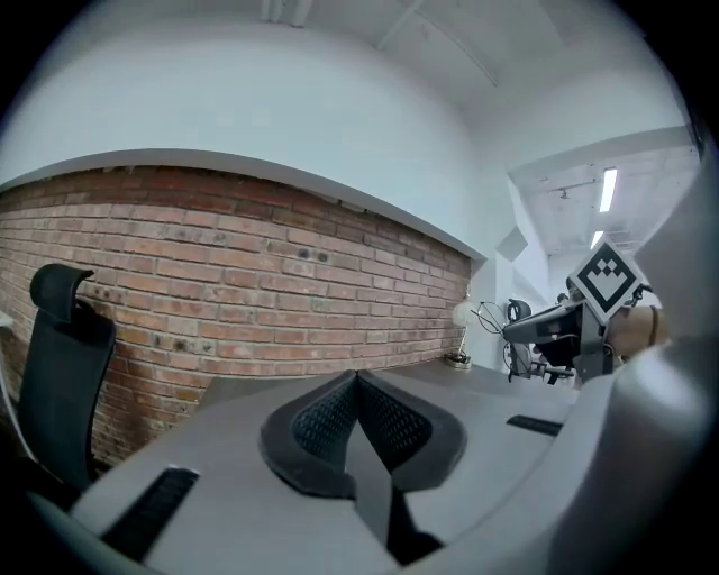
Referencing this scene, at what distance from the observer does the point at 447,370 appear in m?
0.731

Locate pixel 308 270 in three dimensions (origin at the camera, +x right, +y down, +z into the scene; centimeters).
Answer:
(-16.5, -7.2, 58.0)

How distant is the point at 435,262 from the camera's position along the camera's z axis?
0.893 metres

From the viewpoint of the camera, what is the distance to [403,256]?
2.569ft

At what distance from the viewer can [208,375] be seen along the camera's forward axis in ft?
1.359

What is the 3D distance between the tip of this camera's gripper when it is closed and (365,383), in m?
0.016

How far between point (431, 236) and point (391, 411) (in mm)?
883

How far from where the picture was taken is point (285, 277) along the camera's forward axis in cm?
54.5

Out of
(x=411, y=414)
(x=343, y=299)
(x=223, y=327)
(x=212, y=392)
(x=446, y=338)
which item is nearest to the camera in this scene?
(x=411, y=414)

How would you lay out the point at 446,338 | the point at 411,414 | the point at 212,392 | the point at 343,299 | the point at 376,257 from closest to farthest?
1. the point at 411,414
2. the point at 212,392
3. the point at 343,299
4. the point at 376,257
5. the point at 446,338

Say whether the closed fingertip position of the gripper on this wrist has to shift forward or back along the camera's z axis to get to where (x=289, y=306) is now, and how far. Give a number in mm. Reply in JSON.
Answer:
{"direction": "forward", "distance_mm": 439}

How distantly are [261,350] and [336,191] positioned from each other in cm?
59.6

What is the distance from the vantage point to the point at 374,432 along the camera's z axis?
0.083 metres

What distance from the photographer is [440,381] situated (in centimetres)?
60.6

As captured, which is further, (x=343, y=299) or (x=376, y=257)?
(x=376, y=257)

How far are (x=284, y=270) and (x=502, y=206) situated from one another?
1.363m

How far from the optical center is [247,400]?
0.362 m

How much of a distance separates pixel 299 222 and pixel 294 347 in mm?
439

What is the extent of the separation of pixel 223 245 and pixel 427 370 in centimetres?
96.0

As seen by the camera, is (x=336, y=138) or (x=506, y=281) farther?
(x=506, y=281)

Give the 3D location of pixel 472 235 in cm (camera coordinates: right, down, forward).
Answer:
(69.8, -33.1, 87.0)

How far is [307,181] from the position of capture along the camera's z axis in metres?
0.483

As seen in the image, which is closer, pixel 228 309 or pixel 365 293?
pixel 228 309

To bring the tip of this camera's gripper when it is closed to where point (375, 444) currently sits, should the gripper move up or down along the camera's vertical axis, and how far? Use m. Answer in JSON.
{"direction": "down", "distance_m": 0.039}

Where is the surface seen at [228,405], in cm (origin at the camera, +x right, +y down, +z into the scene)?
(-31.6, 28.8, 31.5)

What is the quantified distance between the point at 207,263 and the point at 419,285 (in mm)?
889

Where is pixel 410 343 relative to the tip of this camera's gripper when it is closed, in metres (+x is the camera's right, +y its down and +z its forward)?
(0.267, 0.209, 0.694)
